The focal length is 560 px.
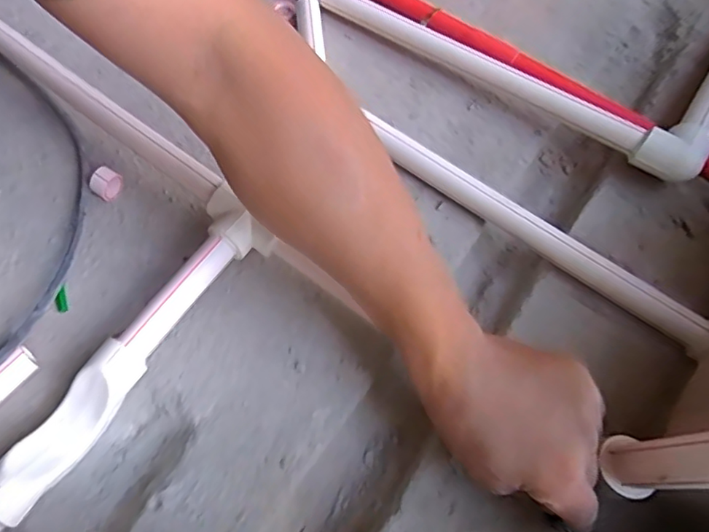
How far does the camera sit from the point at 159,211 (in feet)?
1.573

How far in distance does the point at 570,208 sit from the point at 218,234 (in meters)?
0.350

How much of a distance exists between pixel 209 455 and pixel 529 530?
0.728 ft

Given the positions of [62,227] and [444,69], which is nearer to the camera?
[62,227]

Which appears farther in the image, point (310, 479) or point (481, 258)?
point (481, 258)

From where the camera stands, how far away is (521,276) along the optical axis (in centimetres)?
51.7

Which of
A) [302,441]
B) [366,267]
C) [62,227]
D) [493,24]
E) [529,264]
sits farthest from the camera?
[493,24]

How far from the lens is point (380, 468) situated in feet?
1.475

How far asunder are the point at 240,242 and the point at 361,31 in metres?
0.294

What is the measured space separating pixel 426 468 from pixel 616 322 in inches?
7.54

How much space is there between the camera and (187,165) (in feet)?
1.446

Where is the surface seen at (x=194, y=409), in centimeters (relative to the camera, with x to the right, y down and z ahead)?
(-12.0, 10.6, 41.7)

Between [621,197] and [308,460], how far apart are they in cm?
35.5

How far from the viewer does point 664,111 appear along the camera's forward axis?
56.9 centimetres

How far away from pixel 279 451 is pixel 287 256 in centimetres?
14.0

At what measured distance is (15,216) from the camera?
463 millimetres

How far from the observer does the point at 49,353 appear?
0.415m

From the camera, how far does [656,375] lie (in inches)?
18.61

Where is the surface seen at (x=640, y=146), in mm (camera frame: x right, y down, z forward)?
(240, -104, 504)

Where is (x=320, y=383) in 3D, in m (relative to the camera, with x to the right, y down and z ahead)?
(-0.027, 0.088, 0.435)

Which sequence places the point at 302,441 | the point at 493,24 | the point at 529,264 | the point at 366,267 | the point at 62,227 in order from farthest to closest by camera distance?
1. the point at 493,24
2. the point at 529,264
3. the point at 62,227
4. the point at 302,441
5. the point at 366,267

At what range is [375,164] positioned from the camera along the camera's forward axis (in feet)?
1.033

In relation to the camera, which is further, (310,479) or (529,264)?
(529,264)
